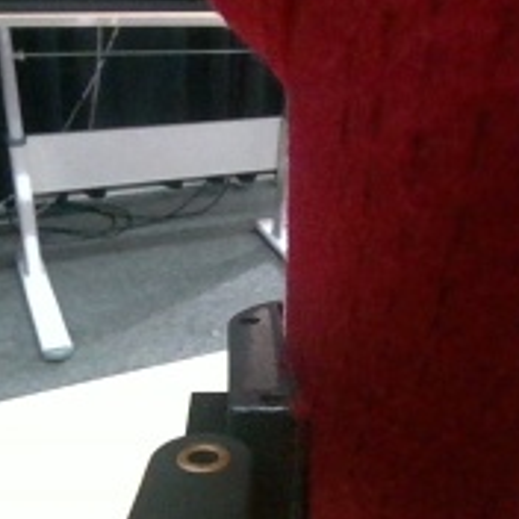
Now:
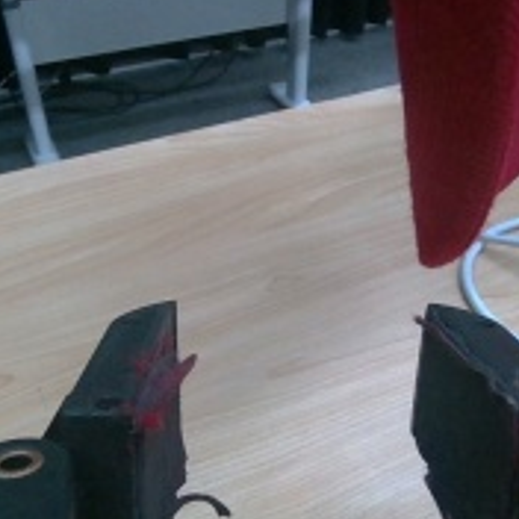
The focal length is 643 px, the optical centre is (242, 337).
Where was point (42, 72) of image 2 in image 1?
[40, 199]
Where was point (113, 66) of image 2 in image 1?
[109, 190]
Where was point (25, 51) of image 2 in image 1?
[26, 182]
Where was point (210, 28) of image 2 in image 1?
[205, 170]
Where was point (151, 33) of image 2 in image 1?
[148, 172]
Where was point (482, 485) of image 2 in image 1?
on the gripper
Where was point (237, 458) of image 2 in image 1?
out of view
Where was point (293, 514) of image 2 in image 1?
out of view
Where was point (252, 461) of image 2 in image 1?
out of view
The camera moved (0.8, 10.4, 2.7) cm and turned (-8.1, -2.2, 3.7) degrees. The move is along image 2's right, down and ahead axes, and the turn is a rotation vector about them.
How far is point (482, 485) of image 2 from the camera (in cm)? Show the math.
Match in image 1: it moves with the camera, so can't triangulate
Depth ≈ 8.2 cm
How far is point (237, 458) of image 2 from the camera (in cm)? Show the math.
Match in image 1: out of view, so can't triangulate
Depth ≈ 26.1 cm
